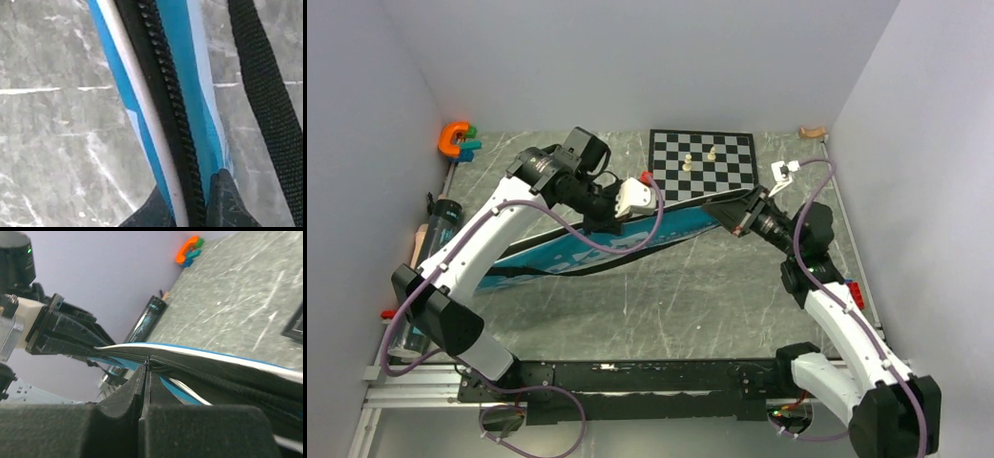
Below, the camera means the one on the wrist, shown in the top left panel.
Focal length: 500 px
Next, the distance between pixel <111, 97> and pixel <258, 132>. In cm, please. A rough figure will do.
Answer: approx. 11 cm
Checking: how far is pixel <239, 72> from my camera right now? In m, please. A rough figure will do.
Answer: approx. 0.37 m
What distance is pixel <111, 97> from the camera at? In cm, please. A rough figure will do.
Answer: approx. 39 cm
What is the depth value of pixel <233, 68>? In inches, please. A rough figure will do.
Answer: approx. 14 in
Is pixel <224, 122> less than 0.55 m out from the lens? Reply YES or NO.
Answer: YES
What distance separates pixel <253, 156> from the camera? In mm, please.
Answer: approx. 375 mm
